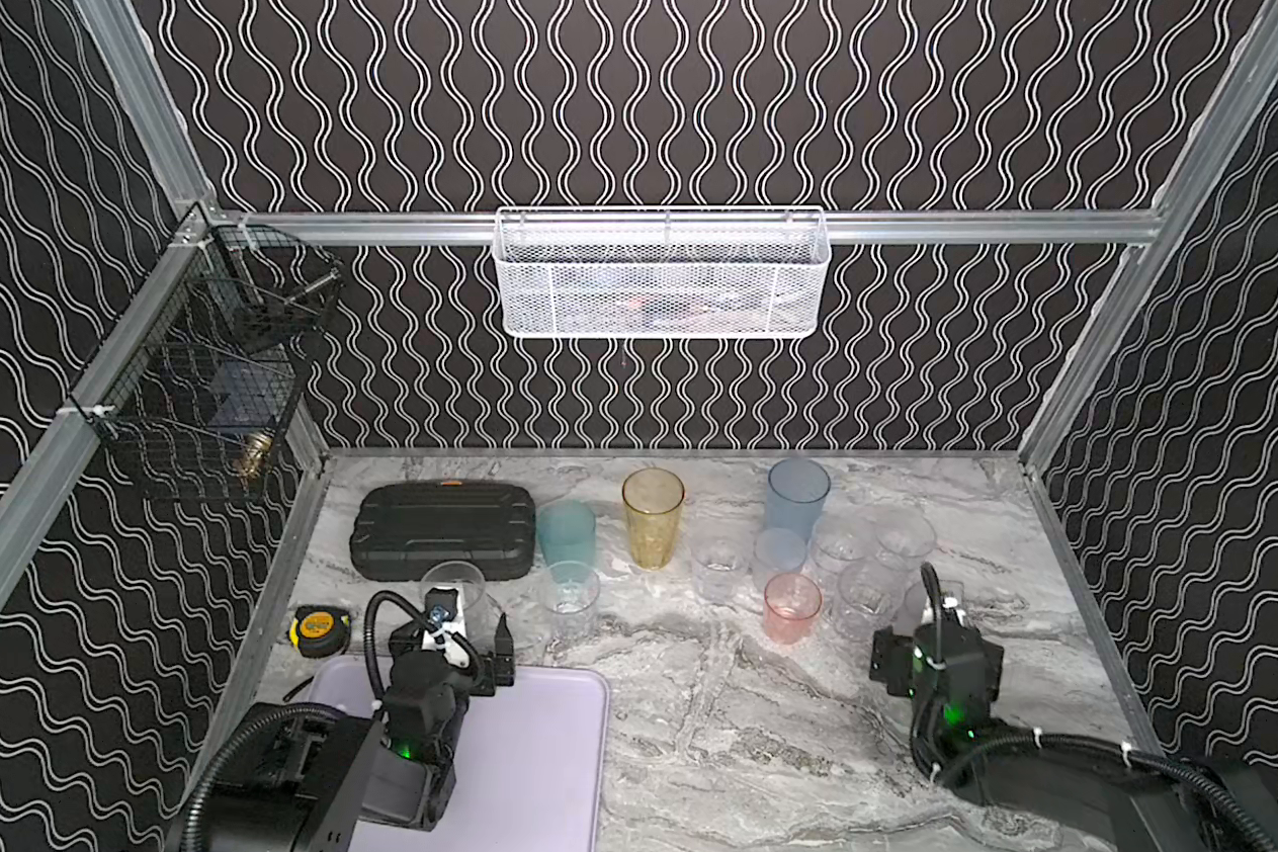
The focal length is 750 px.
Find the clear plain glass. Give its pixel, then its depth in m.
(721, 555), 1.075 m
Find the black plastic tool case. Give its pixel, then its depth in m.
(487, 532), 1.025 m
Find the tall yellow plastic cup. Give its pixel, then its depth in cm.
(654, 510), 97.5 cm
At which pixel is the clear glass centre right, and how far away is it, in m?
(845, 552), 1.085 m
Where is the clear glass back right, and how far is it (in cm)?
(905, 535), 107.0 cm
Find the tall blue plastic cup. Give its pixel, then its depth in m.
(797, 489), 0.983 m
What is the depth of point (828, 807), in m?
0.875
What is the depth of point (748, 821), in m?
0.864
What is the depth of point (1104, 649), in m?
1.058
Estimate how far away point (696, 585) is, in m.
1.039
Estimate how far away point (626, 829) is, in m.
0.860
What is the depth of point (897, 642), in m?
0.850
